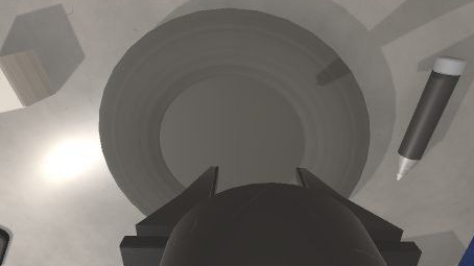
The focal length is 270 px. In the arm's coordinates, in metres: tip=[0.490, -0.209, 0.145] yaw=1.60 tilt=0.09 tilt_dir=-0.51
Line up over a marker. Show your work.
Marker: at (429, 111)
Going straight down, the gripper lands at: (256, 130)
Offset right in the image ≈ 0.120 m
Offset up in the image ≈ 0.024 m
Image right, in the arm's axes = (cos(yaw), sin(yaw)) = (cos(1.60), sin(1.60)) = (-0.029, 1.000)
Image up, in the arm's axes = (-sin(yaw), cos(yaw)) = (-1.000, -0.029)
Move = offset right * image right + offset up * image up = 0.120 * (-0.029, 1.000) + 0.024 * (-1.000, -0.029) = (-0.027, 0.119) m
New position = tip + move = (0.490, -0.209) + (-0.027, 0.119) = (0.463, -0.090) m
Distance to move = sqrt((-0.027)^2 + 0.119^2) = 0.122 m
Lined up already (within 0.02 m)? 0.122 >= 0.02, so no
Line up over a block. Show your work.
Block: at (8, 82)
Going straight down, the gripper lands at: (256, 130)
Offset right in the image ≈ -0.168 m
Offset up in the image ≈ 0.044 m
Image right, in the arm's axes = (cos(yaw), sin(yaw)) = (cos(1.60), sin(1.60)) = (-0.029, 1.000)
Image up, in the arm's axes = (-sin(yaw), cos(yaw)) = (-1.000, -0.029)
Move = offset right * image right + offset up * image up = -0.168 * (-0.029, 1.000) + 0.044 * (-1.000, -0.029) = (-0.039, -0.169) m
New position = tip + move = (0.490, -0.209) + (-0.039, -0.169) = (0.451, -0.378) m
Distance to move = sqrt((-0.039)^2 + (-0.169)^2) = 0.173 m
Lined up already (within 0.02 m)? 0.173 >= 0.02, so no
